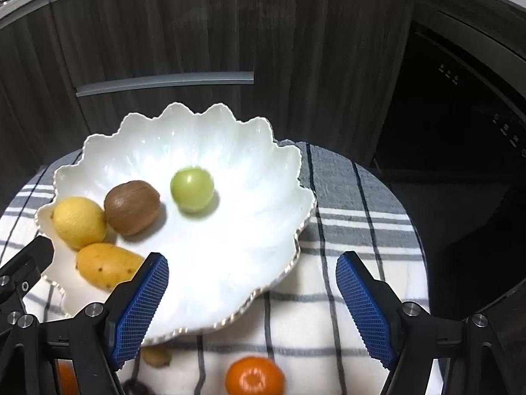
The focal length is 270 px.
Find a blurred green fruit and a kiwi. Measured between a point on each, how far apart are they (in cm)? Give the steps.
Blurred green fruit: at (191, 188), depth ≈ 26.7 cm
Kiwi: at (132, 208), depth ≈ 24.5 cm
Gap across the image ≈ 6.0 cm
Depth gap = 26.7 - 24.5 = 2.2 cm
Distance = sqrt(gap across the image^2 + depth gap^2) = sqrt(6.0^2 + 2.2^2) = 6.4 cm
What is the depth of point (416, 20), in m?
0.468
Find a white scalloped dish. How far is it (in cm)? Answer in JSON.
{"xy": [247, 265], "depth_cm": 24.3}
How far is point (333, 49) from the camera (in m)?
0.619
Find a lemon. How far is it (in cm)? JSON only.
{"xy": [78, 223], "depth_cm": 21.4}
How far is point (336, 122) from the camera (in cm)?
79.2
